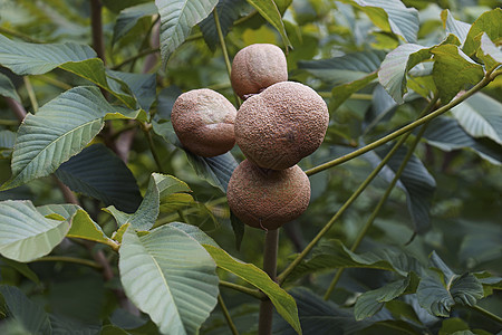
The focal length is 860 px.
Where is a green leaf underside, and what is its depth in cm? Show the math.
Pixel: (151, 202)
Opposite edges: (118, 225), (180, 180)
Size in pixels = √((180 - 118)² + (225 - 180)²) = 77 px
Physical size ≈ 3.3 cm
Depth = focal length · physical size / size in pixels = 860 · 3.3 / 77 = 36.9 cm
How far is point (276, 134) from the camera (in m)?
0.372
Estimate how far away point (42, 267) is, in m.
0.629
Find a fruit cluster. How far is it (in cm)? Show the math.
Pixel: (258, 135)
Opposite edges: (238, 53), (280, 225)
Size in pixels = √((280 - 238)² + (225 - 53)²) = 177 px
Physical size ≈ 8.0 cm
Depth = focal length · physical size / size in pixels = 860 · 8.0 / 177 = 38.9 cm
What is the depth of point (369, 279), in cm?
56.9
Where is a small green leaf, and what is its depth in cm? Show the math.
Pixel: (453, 70)
Opposite edges: (446, 45), (457, 92)
Size in pixels = √((457 - 446)² + (92 - 45)²) = 48 px
Physical size ≈ 2.3 cm
Depth = focal length · physical size / size in pixels = 860 · 2.3 / 48 = 41.2 cm
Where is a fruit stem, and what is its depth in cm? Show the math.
Pixel: (349, 202)
Opposite edges: (280, 283), (436, 97)
Size in pixels = √((436 - 280)² + (283 - 97)²) = 243 px
Physical size ≈ 12.5 cm
Depth = focal length · physical size / size in pixels = 860 · 12.5 / 243 = 44.2 cm
